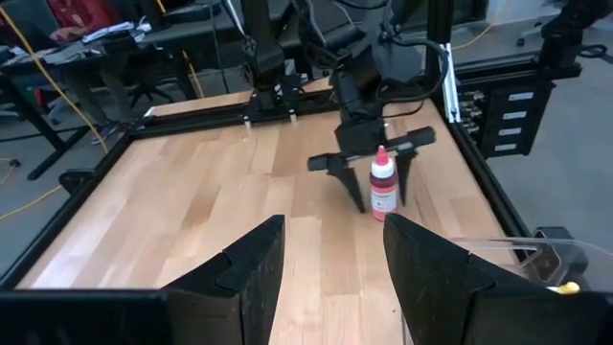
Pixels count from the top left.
Does reaching the red bottle mean moving the hand left or right? Right.
Still short of the red bottle after the jaws advance 200 millimeters straight ahead? Yes.
